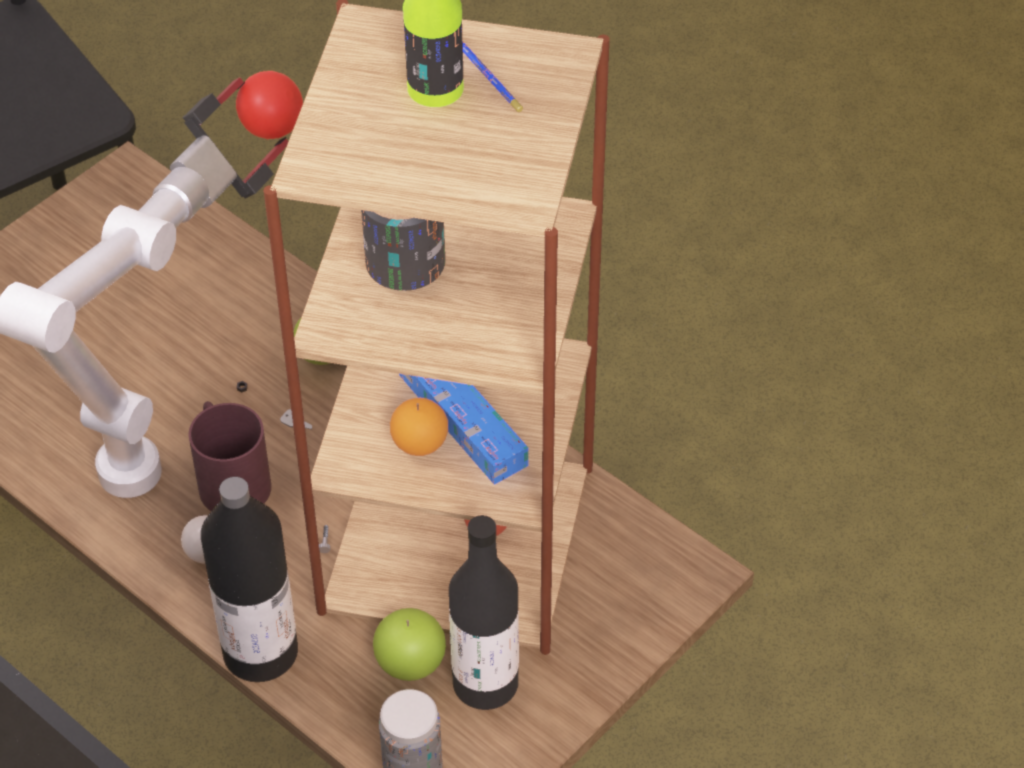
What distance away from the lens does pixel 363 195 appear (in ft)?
6.877

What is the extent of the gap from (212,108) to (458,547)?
605mm

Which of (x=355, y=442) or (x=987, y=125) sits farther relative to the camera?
(x=987, y=125)

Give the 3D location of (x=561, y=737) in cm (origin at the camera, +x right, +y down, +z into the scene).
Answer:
(5.6, 39.8, 253.2)

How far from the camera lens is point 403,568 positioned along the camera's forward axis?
267.0 centimetres

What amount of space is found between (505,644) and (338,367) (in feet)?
1.836

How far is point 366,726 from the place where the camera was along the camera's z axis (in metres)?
2.542

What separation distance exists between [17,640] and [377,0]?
5.423 feet

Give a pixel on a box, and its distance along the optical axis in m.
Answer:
(475,426), 2.467 m

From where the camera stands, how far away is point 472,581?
2394mm

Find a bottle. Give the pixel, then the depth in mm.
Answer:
(249, 585), 2431 mm

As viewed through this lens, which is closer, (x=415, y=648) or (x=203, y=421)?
(x=415, y=648)

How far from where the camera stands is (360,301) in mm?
2322

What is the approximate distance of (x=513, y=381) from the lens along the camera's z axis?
2252mm

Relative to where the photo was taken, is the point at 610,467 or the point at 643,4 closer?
the point at 610,467

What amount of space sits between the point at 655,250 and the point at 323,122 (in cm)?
207.8

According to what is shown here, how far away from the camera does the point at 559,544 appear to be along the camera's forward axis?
8.832 feet

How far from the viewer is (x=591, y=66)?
7.245ft

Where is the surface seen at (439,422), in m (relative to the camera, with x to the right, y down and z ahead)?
(-0.079, 0.042, 2.452)
